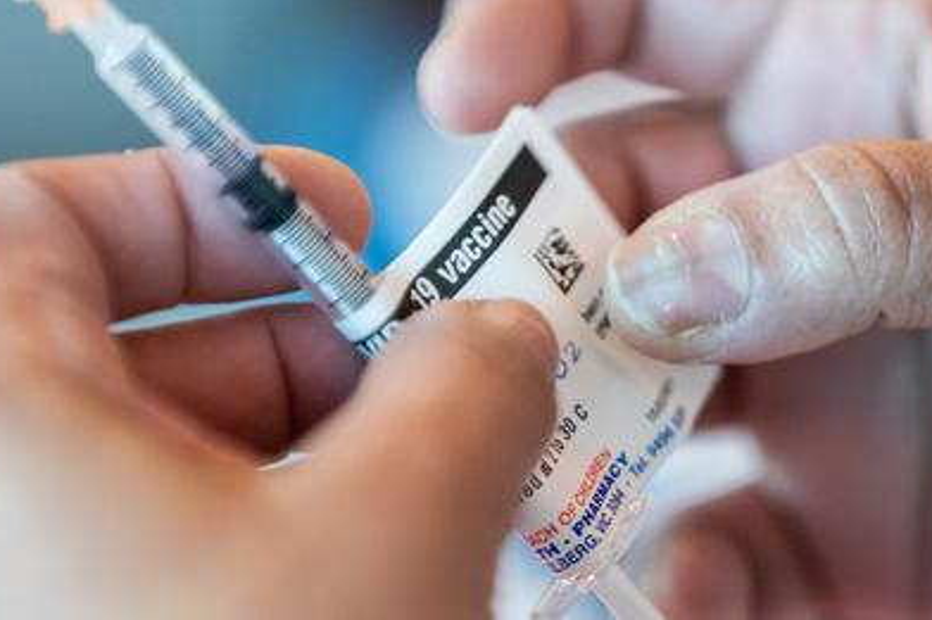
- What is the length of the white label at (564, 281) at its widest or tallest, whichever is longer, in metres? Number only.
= 0.051
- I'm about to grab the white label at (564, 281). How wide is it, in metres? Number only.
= 0.030
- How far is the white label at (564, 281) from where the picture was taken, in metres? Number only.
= 0.256
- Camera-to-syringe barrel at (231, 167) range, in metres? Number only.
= 0.243
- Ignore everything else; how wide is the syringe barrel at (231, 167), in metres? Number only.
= 0.006
